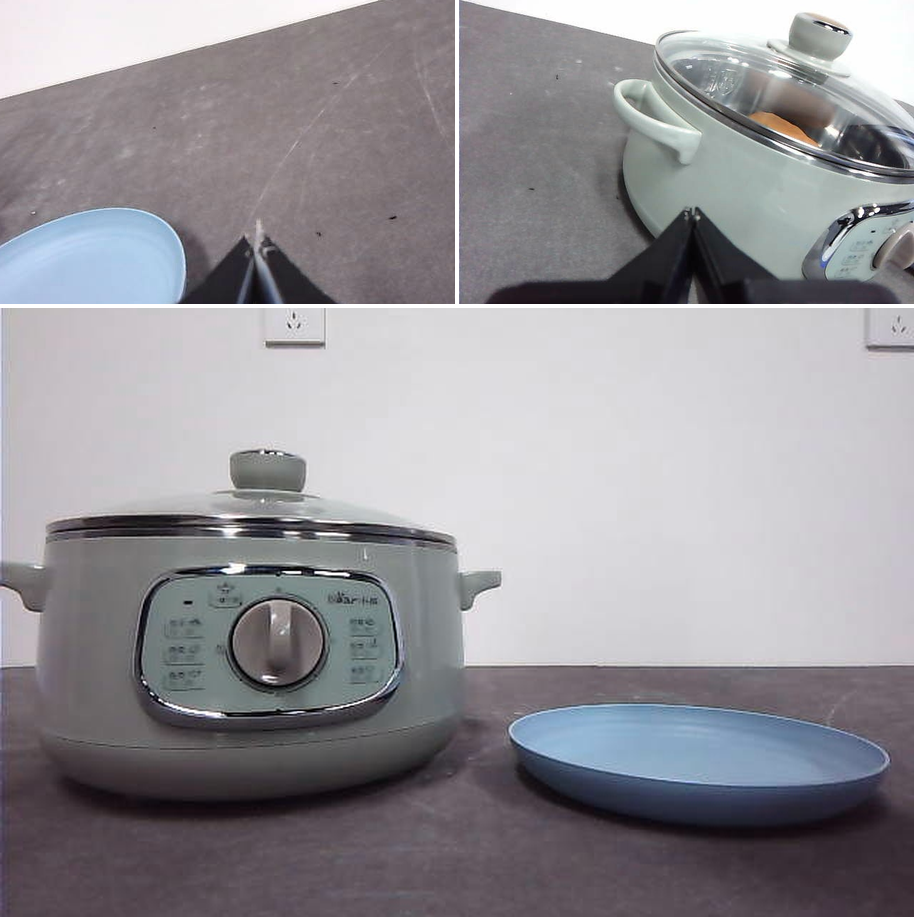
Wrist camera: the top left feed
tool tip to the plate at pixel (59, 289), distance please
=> My estimate: 9.6 in.
